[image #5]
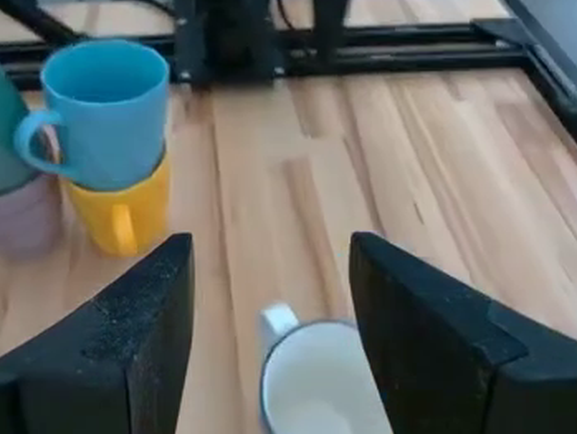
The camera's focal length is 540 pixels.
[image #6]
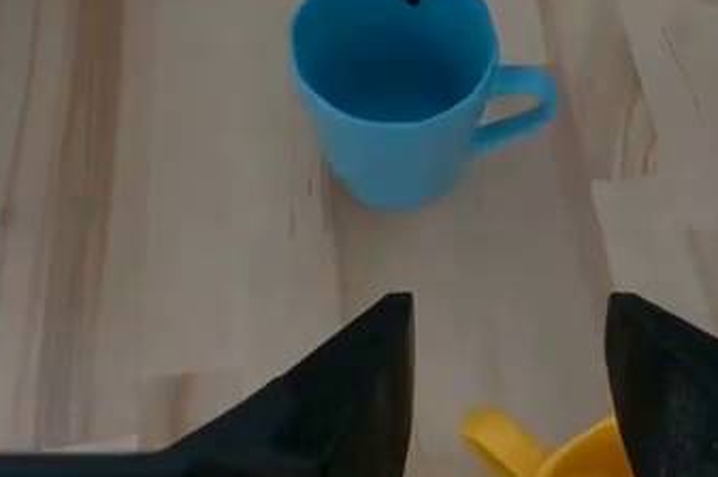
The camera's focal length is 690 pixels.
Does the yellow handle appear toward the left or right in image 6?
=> right
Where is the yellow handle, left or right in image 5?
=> left
